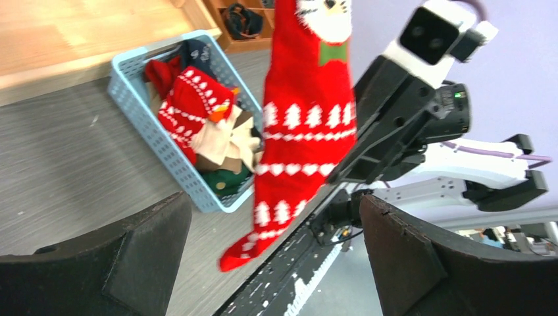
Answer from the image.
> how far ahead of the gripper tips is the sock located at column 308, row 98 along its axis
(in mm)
62 millimetres
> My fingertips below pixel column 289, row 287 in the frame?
no
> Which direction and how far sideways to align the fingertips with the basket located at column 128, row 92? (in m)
left: 0.222 metres
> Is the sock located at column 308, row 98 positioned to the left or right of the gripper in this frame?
right
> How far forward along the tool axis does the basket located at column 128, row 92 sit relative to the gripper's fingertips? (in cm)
26.7 centimetres
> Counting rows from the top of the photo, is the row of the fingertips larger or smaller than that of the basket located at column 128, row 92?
larger
